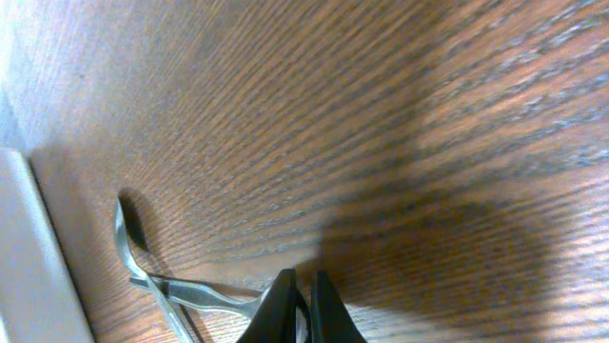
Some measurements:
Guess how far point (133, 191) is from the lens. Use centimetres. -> 16.2 cm
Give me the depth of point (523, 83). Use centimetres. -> 6.2 cm
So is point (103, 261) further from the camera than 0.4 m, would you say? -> no
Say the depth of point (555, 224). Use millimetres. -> 63 mm
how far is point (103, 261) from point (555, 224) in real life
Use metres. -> 0.237 m
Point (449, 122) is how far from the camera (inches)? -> 2.8 in
